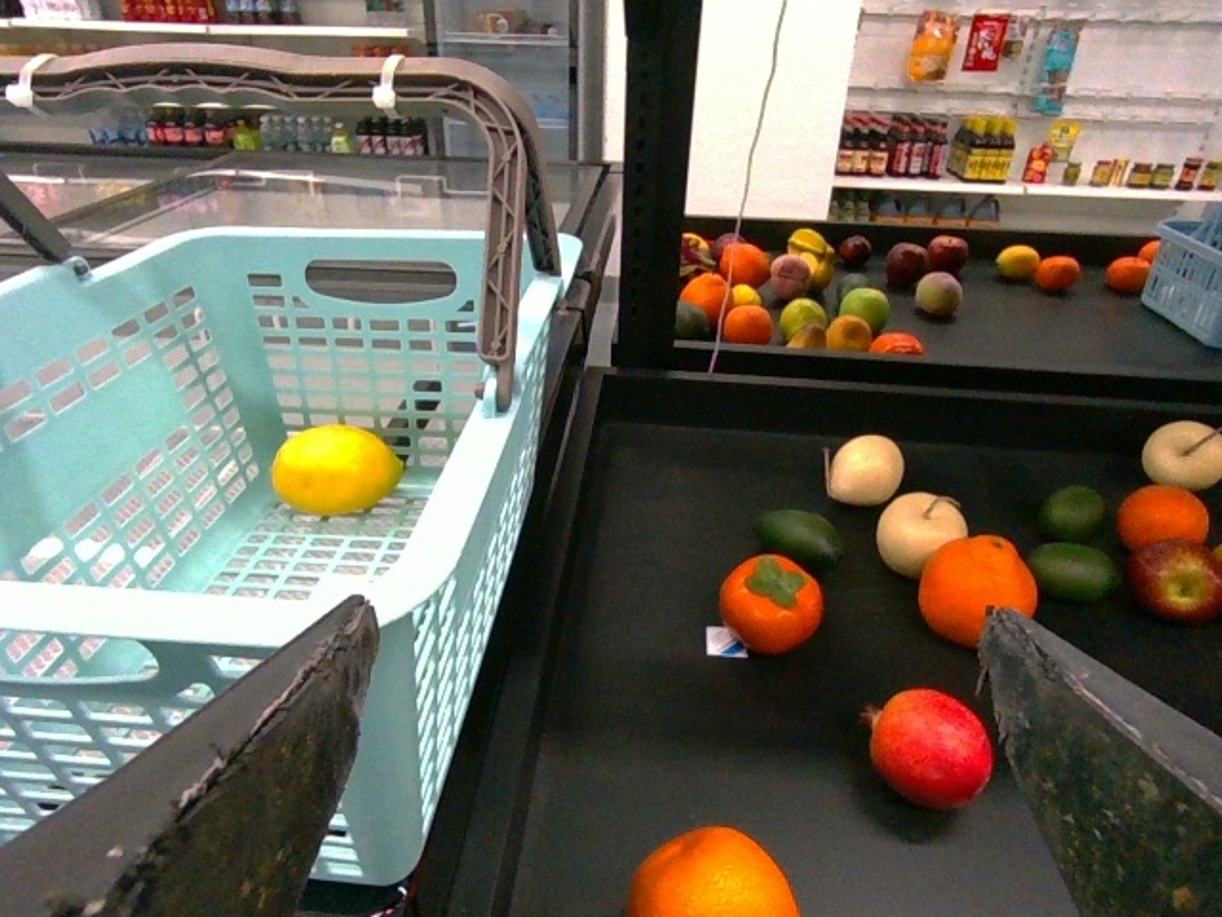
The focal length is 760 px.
How broad is the lemon?
(A) 5.1 inches (B) 1.1 inches (C) 2.4 inches (D) 10.8 inches
C
How much does the lemon measure along its longest side?
(A) 5.9 inches (B) 2.0 inches (C) 3.4 inches
C
Work out how far the lemon at column 338, row 469 is from the light-blue basket at column 115, row 633.
(A) 13.0 inches (B) 26.5 inches
A
How far into the scene is the lemon, counting from the camera?
(A) 30.9 inches (B) 20.0 inches
B
